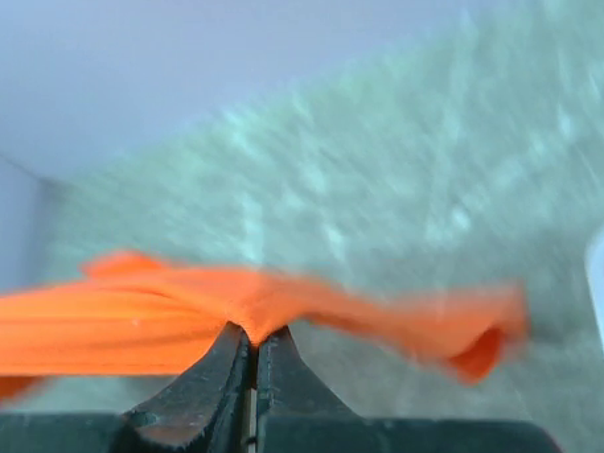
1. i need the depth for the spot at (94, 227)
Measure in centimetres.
85.9 cm
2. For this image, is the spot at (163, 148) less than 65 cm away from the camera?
no
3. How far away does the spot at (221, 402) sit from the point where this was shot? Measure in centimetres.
8.1 cm
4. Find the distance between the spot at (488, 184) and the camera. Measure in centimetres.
55.2 cm
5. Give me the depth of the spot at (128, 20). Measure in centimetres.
67.4 cm
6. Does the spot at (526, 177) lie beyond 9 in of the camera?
yes
